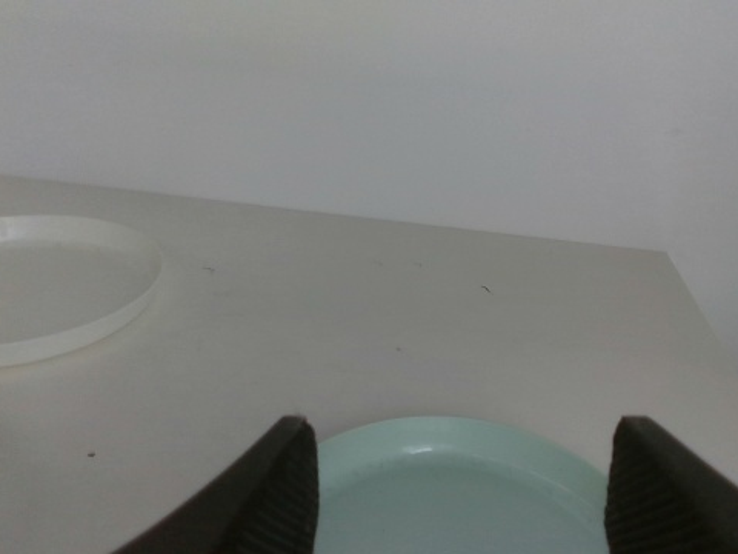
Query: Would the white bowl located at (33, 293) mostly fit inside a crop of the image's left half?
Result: Yes.
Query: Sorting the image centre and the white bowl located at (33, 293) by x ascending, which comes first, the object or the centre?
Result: The object.
